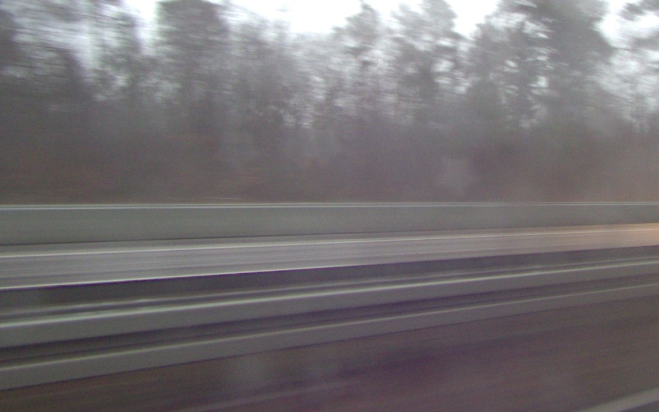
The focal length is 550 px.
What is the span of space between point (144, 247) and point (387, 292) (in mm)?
1513

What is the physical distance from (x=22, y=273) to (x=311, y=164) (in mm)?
28627

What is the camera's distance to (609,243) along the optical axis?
18.3ft

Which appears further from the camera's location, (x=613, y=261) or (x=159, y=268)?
(x=613, y=261)

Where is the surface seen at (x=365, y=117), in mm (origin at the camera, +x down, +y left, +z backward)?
(-5555, -2386, -35234)

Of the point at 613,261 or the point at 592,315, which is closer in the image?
the point at 613,261

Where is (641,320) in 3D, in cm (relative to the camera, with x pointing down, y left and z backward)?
(108, -303, -499)

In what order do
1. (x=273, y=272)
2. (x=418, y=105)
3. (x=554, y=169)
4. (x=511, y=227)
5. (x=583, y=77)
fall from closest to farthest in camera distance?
(x=273, y=272) < (x=511, y=227) < (x=418, y=105) < (x=554, y=169) < (x=583, y=77)

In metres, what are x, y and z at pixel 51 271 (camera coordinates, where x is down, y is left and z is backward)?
(0.34, 1.51, -3.25)

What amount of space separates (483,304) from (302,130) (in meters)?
30.0

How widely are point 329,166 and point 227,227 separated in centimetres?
2912

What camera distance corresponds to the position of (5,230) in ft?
9.72

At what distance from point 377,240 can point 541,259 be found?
203 cm

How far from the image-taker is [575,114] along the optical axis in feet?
147

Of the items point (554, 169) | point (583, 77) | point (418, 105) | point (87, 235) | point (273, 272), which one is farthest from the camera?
point (583, 77)

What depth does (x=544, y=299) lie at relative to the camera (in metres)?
4.24

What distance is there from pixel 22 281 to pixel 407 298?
7.53 ft

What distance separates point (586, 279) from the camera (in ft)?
14.4

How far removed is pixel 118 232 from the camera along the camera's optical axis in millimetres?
3136

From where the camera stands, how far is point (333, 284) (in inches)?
145

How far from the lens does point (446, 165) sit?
32402 millimetres

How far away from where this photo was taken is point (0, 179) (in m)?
3.01

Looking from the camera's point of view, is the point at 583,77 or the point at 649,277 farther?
the point at 583,77
